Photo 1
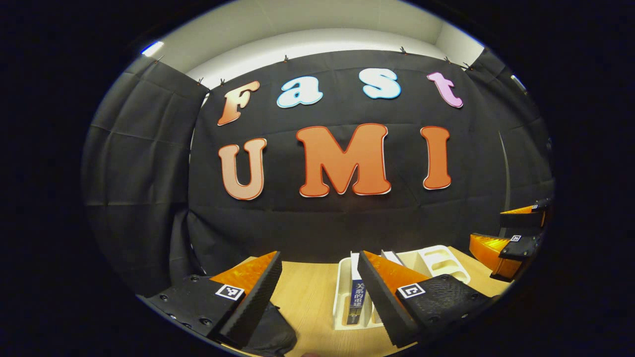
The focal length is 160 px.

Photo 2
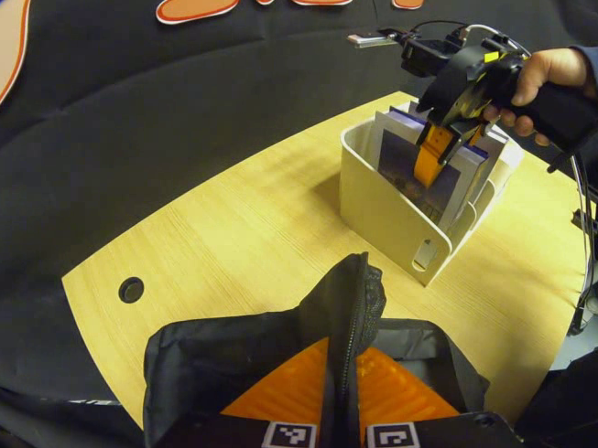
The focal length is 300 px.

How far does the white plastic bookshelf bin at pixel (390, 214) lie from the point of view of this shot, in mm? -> Roughly 432 mm
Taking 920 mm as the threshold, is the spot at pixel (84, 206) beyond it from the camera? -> No
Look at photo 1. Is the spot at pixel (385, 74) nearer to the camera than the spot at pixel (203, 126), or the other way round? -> The spot at pixel (385, 74)
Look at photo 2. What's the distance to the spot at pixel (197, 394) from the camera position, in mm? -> Roughly 302 mm
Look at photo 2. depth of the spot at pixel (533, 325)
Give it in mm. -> Roughly 388 mm
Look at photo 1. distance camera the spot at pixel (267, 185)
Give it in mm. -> Roughly 744 mm
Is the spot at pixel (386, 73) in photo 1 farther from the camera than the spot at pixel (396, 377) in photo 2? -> Yes
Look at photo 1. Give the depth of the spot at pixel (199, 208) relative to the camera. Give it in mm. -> Roughly 883 mm
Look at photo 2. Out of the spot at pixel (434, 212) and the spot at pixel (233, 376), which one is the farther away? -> The spot at pixel (434, 212)
